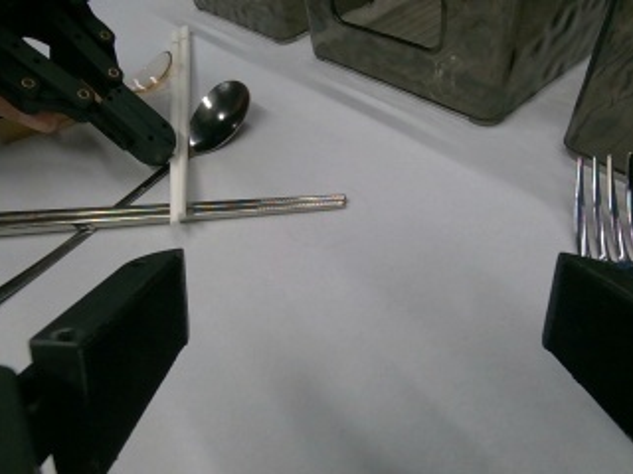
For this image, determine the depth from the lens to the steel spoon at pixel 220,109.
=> about 0.245 meters
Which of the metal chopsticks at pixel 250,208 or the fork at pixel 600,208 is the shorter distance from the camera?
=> the fork
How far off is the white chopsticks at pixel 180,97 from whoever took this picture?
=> about 0.277 meters
